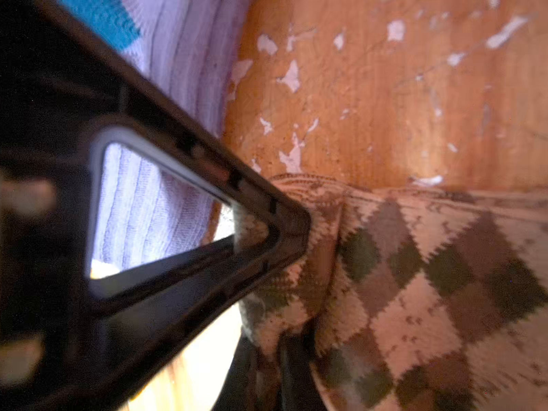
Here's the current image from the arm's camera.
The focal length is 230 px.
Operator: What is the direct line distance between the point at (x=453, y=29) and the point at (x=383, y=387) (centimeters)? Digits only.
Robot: 10.7
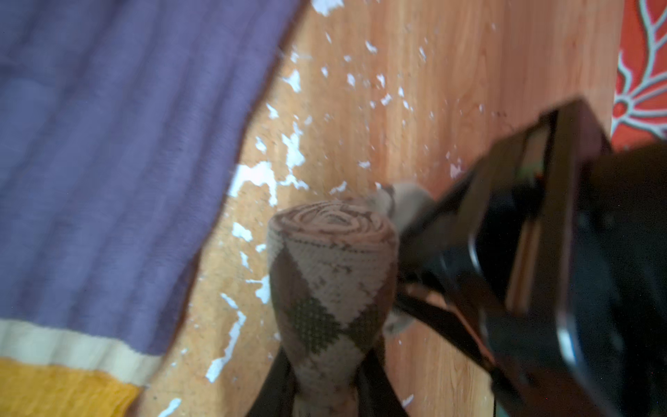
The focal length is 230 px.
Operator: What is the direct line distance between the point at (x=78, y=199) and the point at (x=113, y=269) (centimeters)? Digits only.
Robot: 2.5
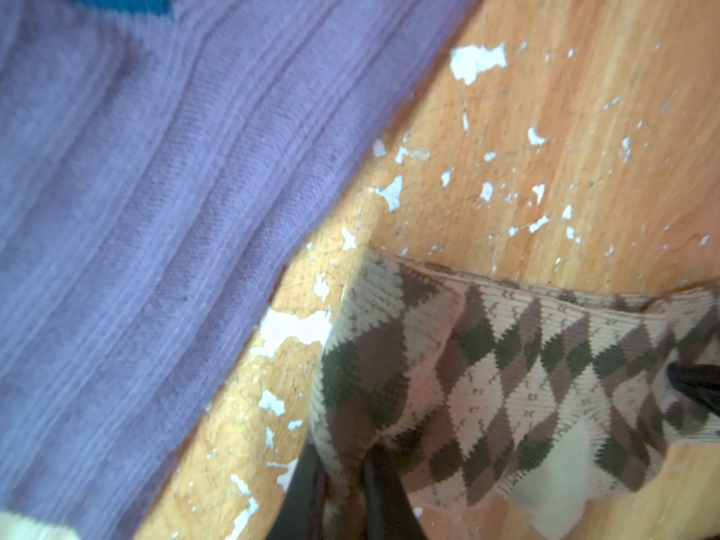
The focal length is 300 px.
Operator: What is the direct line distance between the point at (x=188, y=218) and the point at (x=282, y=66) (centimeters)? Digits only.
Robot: 3.9
